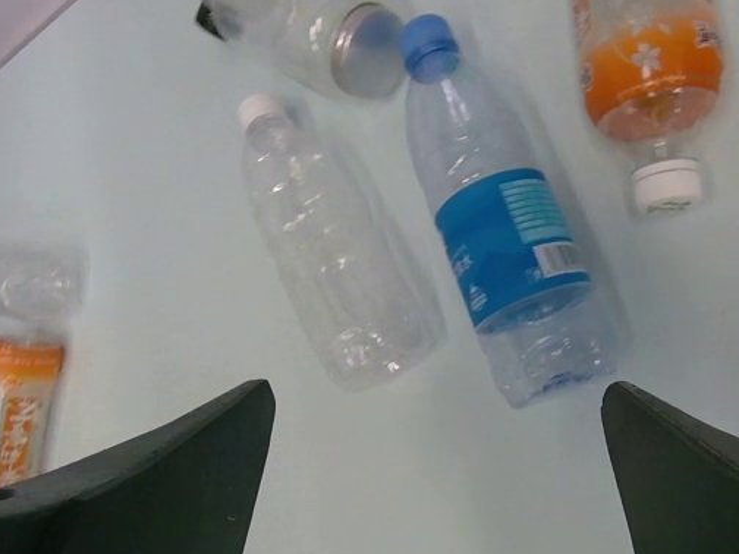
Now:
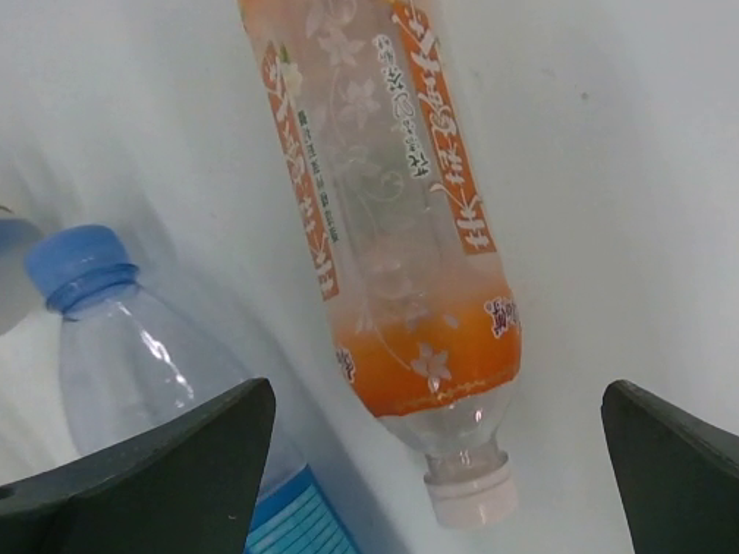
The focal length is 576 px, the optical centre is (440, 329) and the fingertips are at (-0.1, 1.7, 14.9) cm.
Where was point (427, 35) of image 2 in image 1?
out of view
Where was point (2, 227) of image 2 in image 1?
[384, 23]
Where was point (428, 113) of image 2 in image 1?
out of view
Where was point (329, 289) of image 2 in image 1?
[583, 32]
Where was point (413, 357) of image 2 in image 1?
[633, 52]
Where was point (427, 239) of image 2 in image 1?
out of view
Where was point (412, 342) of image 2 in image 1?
[635, 42]
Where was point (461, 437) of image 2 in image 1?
[661, 133]
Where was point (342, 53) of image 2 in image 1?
out of view
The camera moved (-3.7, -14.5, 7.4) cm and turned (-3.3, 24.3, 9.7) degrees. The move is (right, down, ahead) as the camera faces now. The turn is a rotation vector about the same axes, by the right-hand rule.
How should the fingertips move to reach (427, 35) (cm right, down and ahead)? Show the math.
Match in image 1: out of view, so can't triangulate
Estimated depth: about 18.7 cm
Right of the camera = (x - centre x) * depth / focal length = (427 - 440) * 18.7 / 576 = -0.4 cm
Down from the camera = (y - centre y) * depth / focal length = (35 - 329) * 18.7 / 576 = -9.5 cm
From the fingertips = (right, down, depth) - fingertips = (-0.4, -9.5, 18.7) - (-0.1, 1.7, 14.9) = (-0.3, -11.2, 3.8) cm
Would the fingertips close on that exact spot? no
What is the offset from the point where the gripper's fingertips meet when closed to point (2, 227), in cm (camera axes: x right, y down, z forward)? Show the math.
Match in image 1: (384, 23)
Lens distortion: small
With the camera's turn undone = (384, 23) rotated by (3.3, -24.3, -9.7) degrees = (33, -40)
Shift in y = -40 - 227 = -267 px
Pixels from centre = -40 - 329 = -369 px
Depth = (focal length * move down - pixels from centre * move ahead) / shift = (576 * (-14.5) - (-369) * 7.4) / (-267) = (-8352 - (-2730.6)) / (-267) = -5621.4 / (-267) = 21.1 cm
Right of the camera: about -16.4 cm
Down from the camera: about -3.8 cm
From the fingertips = (right, down, depth) - fingertips = (-16.4, -3.8, 21.1) - (-0.1, 1.7, 14.9) = (-16.3, -5.5, 6.2) cm
Would the fingertips close on that exact spot? no
